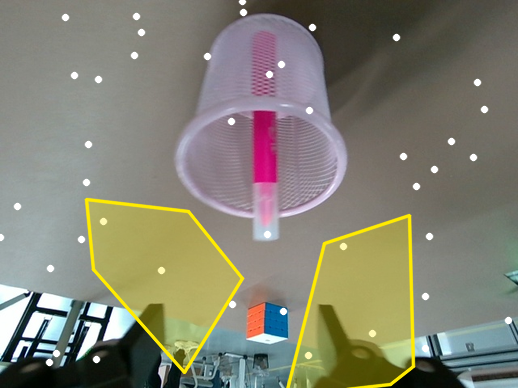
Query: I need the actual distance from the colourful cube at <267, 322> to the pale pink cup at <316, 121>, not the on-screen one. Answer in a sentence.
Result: It comes to 54.6 centimeters.
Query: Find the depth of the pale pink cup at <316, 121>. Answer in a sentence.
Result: It's 13.5 centimeters away.
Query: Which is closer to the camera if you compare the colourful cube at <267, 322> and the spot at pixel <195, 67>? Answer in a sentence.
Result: It looks like the spot at pixel <195, 67> is nearer.
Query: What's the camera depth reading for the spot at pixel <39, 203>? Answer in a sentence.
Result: The camera is 35.7 centimeters from the spot at pixel <39, 203>.
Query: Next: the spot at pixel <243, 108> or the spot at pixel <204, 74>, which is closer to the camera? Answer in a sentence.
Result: The closer one is the spot at pixel <243, 108>.
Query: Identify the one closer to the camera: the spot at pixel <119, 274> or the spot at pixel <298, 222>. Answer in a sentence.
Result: That's the spot at pixel <298, 222>.
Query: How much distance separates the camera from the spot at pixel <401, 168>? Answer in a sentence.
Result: It's roughly 30.1 centimeters from the lens.
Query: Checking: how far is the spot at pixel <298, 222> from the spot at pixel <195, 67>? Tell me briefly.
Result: About 21.9 centimeters apart.
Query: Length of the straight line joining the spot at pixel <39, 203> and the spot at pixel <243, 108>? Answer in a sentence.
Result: The distance is about 33.9 centimeters.
